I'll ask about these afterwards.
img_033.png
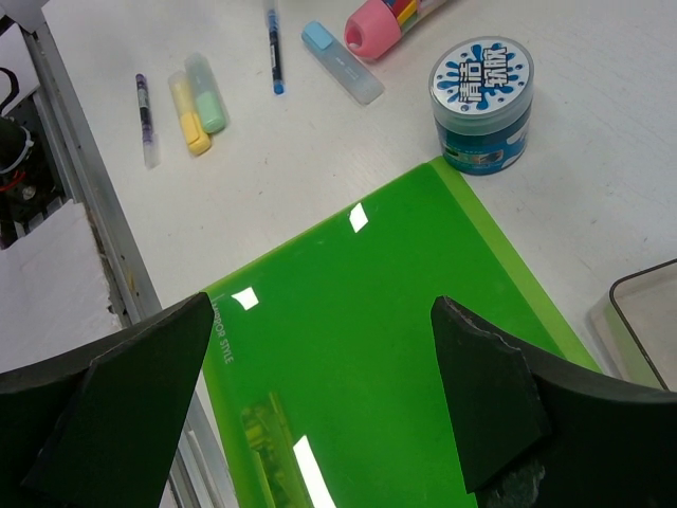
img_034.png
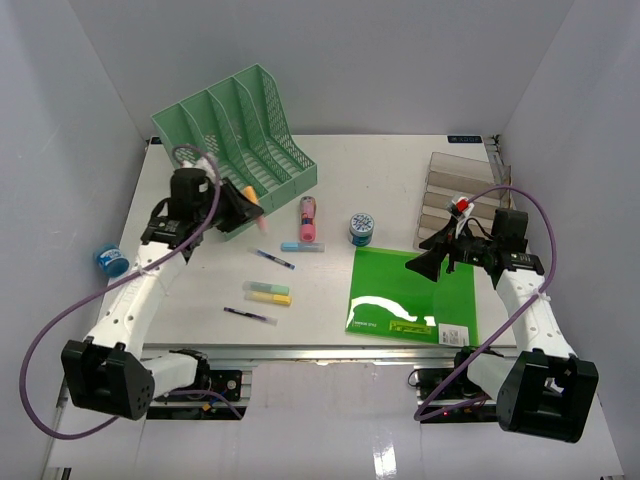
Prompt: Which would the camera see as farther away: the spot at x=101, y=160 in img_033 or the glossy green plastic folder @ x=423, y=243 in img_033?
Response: The spot at x=101, y=160 in img_033.

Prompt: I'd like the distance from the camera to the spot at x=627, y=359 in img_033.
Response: Its depth is about 24.0 centimetres.

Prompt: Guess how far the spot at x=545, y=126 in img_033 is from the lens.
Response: Roughly 30.6 centimetres.

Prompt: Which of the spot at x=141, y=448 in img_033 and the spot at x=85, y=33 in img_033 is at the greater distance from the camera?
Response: Looks like the spot at x=85, y=33 in img_033.

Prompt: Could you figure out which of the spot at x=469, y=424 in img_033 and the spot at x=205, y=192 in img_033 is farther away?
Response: The spot at x=205, y=192 in img_033, by depth.

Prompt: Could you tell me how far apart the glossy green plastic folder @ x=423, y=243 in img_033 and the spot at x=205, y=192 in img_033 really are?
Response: Roughly 22.1 centimetres.

